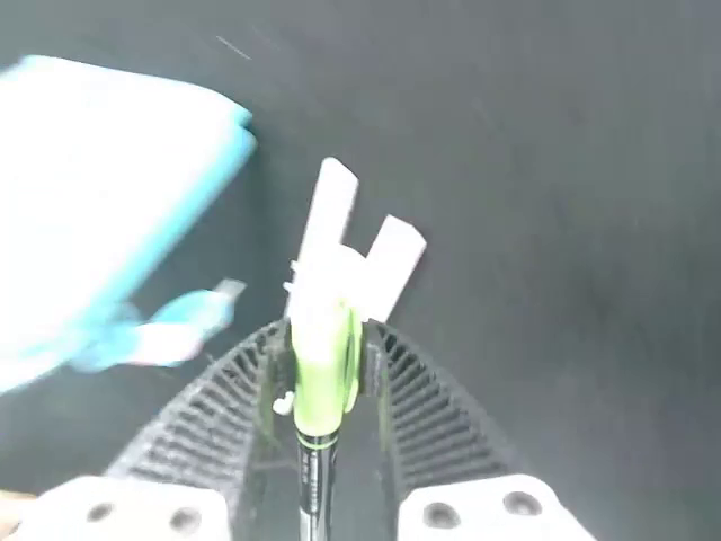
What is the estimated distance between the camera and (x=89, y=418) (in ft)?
1.005

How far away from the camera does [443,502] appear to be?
76 mm

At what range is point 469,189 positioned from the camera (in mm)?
301

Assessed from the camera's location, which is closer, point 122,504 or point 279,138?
point 122,504

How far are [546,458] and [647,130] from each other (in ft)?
0.635

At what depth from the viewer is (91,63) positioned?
1.085 ft

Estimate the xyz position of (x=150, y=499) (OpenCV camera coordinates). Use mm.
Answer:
(-30, 35, 75)

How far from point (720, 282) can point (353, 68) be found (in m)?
0.243

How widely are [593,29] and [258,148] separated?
0.211 metres

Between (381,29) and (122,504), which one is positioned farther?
(381,29)

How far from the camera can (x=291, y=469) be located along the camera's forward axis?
282 millimetres

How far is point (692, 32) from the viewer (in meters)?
0.296

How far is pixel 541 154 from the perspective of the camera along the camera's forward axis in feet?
0.982

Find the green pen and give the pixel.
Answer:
(325, 377)

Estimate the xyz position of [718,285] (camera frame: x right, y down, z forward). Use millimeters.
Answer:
(200, 12, 282)

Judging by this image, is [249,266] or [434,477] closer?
[434,477]

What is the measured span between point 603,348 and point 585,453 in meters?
0.058

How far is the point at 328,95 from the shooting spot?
0.315 metres
